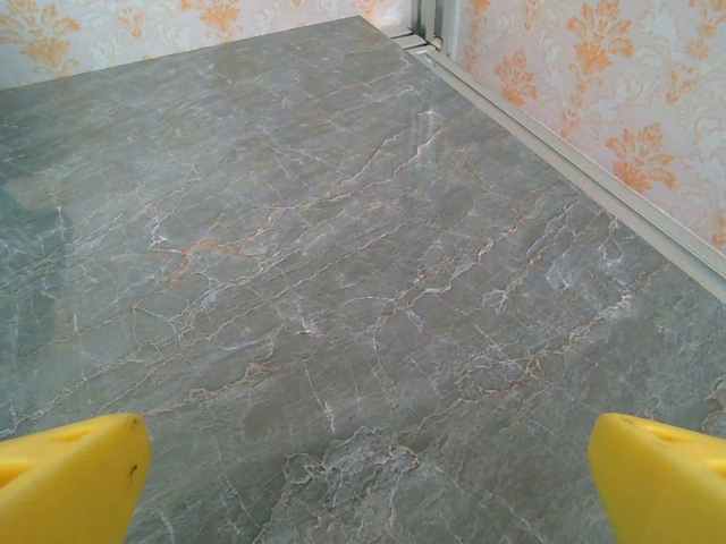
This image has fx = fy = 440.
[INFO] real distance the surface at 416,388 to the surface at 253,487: 6.8 centimetres
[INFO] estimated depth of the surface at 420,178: 25.7 centimetres
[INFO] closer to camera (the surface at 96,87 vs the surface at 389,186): the surface at 389,186
